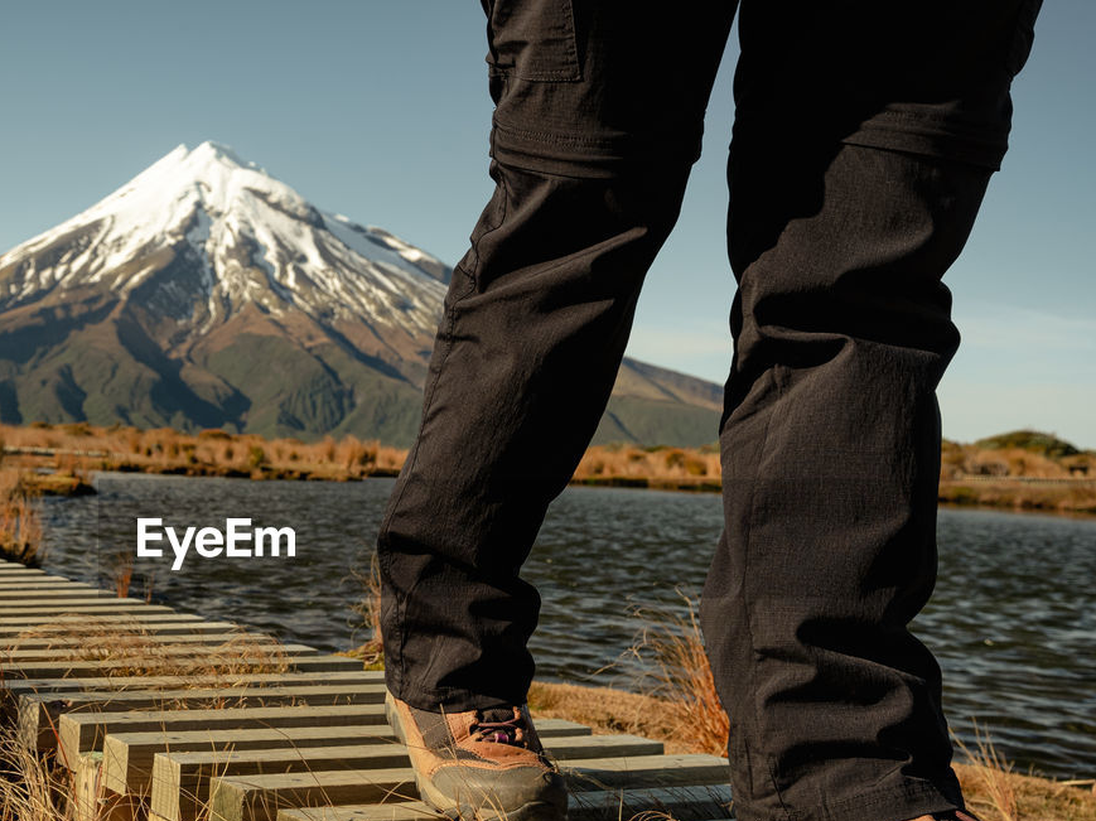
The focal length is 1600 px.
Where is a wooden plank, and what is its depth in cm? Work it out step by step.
Position in the image: (380, 754)
Edges: (151, 778), (656, 745)
Size in the image = √((656 - 151)² + (778 - 745)²) = 506 px
Real size ≈ 60.3 cm
Depth = focal length · real size / size in the image = 1600 · 60.3 / 506 = 190.7 cm
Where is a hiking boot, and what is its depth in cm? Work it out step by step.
Position in the image: (483, 766)
Edges: (386, 711), (564, 812)
Size in the image = √((564 - 386)² + (812 - 711)²) = 205 px
Real size ≈ 23.6 cm
Depth = focal length · real size / size in the image = 1600 · 23.6 / 205 = 184.2 cm
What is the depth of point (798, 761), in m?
1.793
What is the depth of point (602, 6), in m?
1.792
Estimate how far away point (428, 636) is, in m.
1.849
